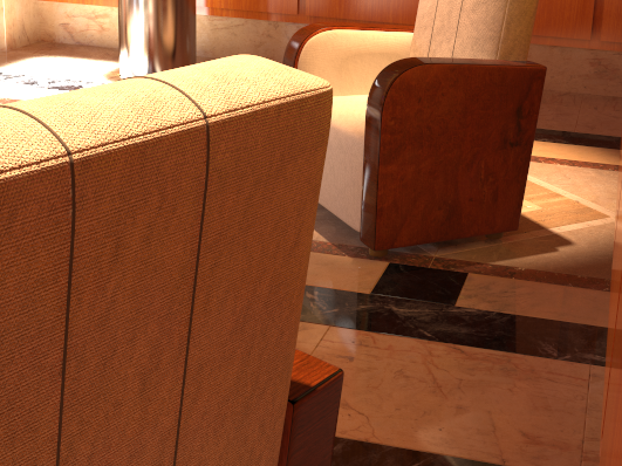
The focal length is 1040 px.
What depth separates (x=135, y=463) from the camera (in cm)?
96

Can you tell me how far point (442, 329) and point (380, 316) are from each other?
0.17 metres

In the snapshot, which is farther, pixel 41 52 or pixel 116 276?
pixel 41 52

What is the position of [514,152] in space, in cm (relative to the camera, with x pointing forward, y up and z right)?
(315, 25, 63)

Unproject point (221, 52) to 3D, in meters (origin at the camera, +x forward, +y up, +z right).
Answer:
(5.93, 1.03, -0.51)

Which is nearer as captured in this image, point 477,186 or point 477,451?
point 477,451

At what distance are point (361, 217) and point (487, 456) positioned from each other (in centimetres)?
113

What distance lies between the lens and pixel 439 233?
3.14 m

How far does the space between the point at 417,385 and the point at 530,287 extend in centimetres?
69

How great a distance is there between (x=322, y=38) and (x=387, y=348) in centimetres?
129

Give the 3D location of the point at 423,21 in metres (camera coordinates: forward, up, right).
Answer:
(3.45, 0.71, 0.38)

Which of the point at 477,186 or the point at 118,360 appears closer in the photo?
the point at 118,360

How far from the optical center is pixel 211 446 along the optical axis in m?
1.06

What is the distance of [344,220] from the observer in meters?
3.23

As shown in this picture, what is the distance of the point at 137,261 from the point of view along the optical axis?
0.86 meters

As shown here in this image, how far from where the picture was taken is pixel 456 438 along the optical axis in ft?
7.17

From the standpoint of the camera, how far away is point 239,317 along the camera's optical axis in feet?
3.33

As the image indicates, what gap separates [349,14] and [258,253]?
4759mm

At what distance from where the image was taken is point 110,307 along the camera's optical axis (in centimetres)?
85

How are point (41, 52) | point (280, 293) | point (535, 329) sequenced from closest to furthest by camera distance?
1. point (280, 293)
2. point (535, 329)
3. point (41, 52)

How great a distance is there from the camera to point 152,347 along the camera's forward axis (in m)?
0.92

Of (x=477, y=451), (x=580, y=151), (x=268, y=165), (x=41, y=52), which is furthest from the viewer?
(x=41, y=52)

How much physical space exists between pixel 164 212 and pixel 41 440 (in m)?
0.20
